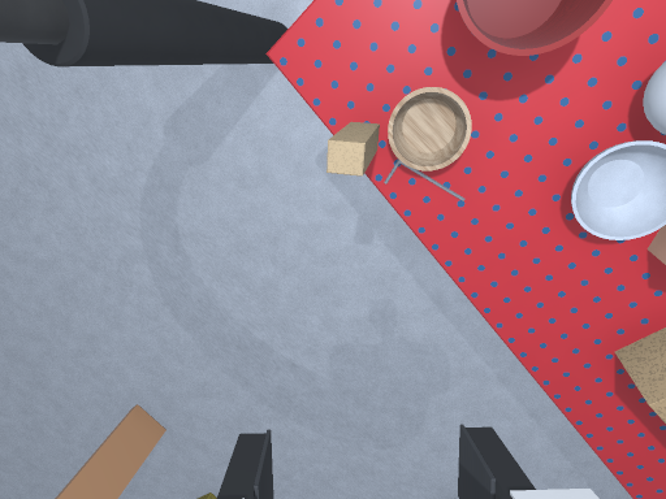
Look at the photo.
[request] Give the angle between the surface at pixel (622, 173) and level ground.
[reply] 0°
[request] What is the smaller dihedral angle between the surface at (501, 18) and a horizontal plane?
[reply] 0°
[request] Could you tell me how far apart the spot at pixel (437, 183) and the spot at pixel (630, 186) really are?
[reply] 6 inches
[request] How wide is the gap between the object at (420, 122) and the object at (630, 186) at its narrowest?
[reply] 4 inches
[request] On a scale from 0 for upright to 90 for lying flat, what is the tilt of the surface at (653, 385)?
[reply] 0°
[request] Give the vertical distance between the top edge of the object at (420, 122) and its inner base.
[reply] 1 inch
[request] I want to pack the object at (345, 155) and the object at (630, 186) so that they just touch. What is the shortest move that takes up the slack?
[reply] 7 inches
